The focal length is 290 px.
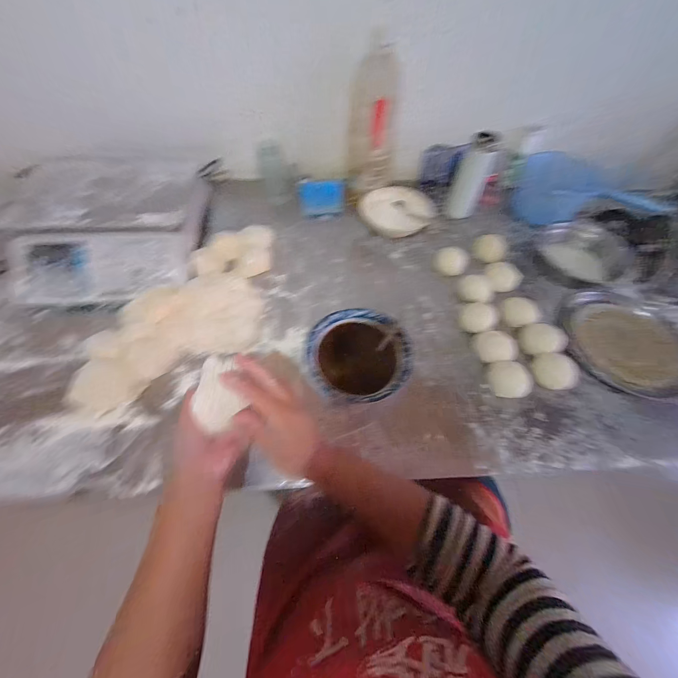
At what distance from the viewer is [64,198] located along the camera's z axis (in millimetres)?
581

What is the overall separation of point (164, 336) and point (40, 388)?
8.03 inches

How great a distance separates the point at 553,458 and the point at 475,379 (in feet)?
0.528

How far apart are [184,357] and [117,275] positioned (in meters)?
0.228

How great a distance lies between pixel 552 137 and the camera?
76.0cm

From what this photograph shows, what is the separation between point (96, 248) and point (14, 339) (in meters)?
0.222

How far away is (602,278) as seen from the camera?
659 millimetres

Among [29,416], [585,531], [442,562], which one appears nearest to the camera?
[442,562]

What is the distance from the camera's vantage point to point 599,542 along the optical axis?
1.551m

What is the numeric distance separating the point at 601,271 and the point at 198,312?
0.891 meters

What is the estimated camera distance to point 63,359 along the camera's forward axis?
50.9cm

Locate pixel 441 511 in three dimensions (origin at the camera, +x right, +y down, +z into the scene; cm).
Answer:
(10.5, 17.8, 29.4)

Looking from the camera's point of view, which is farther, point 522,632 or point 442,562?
point 442,562

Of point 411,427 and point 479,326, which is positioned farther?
point 479,326

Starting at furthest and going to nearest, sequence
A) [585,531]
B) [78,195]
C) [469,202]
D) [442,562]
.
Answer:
[585,531] → [469,202] → [78,195] → [442,562]

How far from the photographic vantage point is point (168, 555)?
0.283 metres

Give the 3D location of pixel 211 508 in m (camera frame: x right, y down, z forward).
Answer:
(-0.139, 0.186, 0.313)

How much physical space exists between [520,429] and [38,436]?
0.755 meters

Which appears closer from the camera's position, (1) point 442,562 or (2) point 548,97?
(1) point 442,562

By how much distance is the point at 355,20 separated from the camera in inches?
23.05

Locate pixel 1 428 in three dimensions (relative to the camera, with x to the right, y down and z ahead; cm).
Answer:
(-52.0, 13.8, 44.0)

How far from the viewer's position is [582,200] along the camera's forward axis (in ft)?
2.345

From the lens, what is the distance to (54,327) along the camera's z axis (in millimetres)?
537
